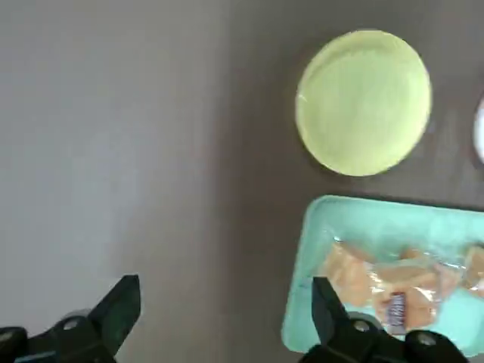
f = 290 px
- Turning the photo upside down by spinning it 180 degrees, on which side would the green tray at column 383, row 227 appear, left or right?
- Left
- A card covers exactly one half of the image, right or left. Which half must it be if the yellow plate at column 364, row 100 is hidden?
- Right
